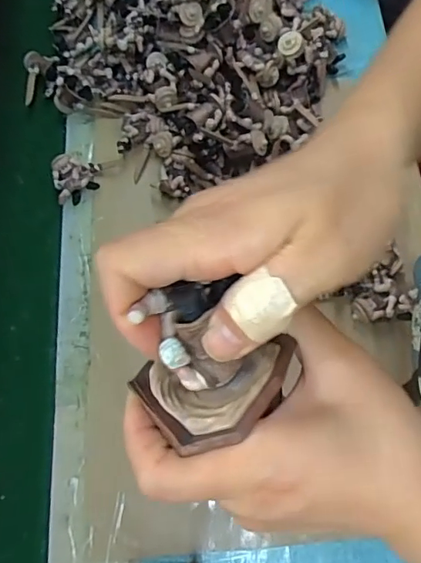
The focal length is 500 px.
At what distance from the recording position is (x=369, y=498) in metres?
0.180

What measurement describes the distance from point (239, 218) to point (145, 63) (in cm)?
52.3

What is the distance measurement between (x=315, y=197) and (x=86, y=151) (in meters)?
0.527

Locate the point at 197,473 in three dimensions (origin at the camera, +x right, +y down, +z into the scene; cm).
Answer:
(-0.4, 6.8, 17.7)

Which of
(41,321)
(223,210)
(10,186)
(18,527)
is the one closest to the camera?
(223,210)

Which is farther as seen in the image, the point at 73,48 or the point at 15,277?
the point at 73,48

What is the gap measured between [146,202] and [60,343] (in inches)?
7.67

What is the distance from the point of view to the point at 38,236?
1.989ft

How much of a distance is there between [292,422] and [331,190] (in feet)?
0.281

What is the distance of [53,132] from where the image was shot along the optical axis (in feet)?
2.143

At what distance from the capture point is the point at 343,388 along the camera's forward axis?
191mm

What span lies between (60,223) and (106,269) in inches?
17.98

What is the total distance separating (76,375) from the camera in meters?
0.544

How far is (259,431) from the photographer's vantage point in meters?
0.179

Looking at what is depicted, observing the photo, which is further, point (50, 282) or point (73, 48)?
point (73, 48)

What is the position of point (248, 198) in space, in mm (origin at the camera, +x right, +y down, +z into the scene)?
(13, -29, 172)

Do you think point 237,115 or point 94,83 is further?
point 94,83

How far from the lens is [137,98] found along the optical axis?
1.996 feet

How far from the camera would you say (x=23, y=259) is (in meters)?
0.598

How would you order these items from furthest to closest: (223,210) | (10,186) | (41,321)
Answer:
(10,186) → (41,321) → (223,210)

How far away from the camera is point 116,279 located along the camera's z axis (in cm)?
17.5

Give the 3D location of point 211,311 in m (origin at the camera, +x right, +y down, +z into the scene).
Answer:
(0.001, 0.011, 0.181)

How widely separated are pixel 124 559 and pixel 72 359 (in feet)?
0.671
